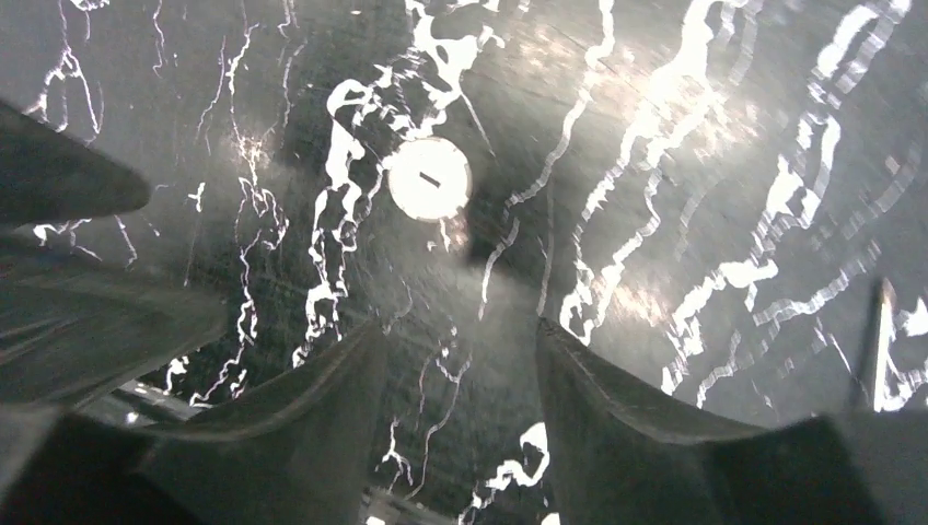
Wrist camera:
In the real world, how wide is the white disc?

4.0 centimeters

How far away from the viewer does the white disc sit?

22.4 centimeters

